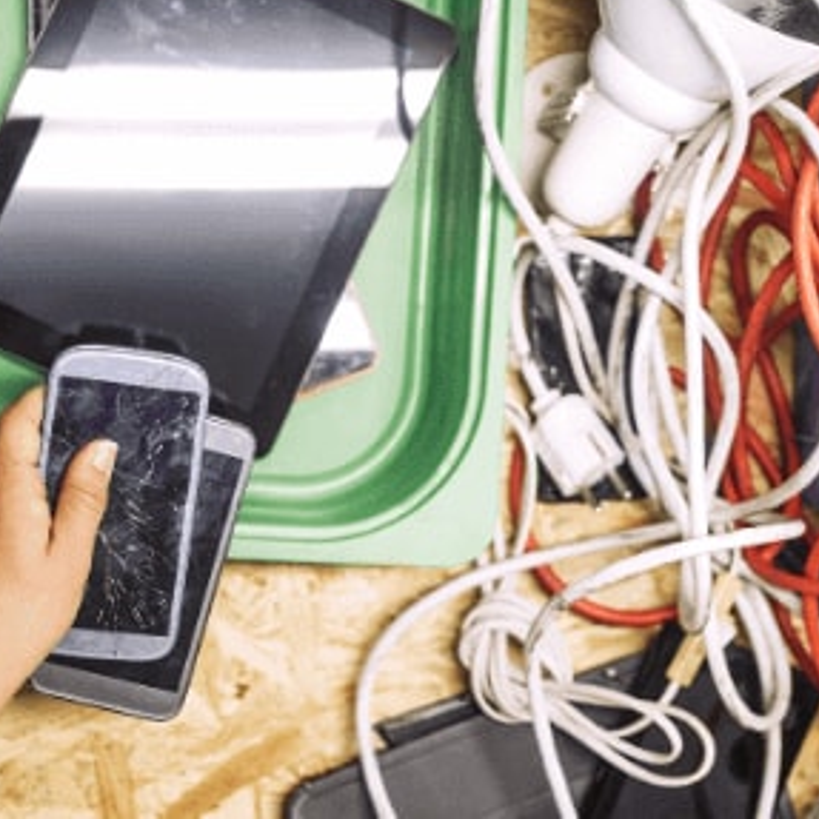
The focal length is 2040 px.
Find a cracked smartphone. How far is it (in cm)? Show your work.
Pixel: (135, 489)
Endpoints: (126, 349), (135, 657)
Apparent size = √((135 − 126)² + (657 − 349)²) = 308 px
True size ≈ 13.8 cm
Distance = focal length × true size / apparent size = 2040 × 13.8 / 308 = 91.4 cm
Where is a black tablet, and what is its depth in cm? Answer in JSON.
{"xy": [189, 155], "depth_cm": 94.8}
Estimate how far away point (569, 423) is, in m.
1.018
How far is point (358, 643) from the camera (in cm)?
102.9
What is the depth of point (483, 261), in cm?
95.0
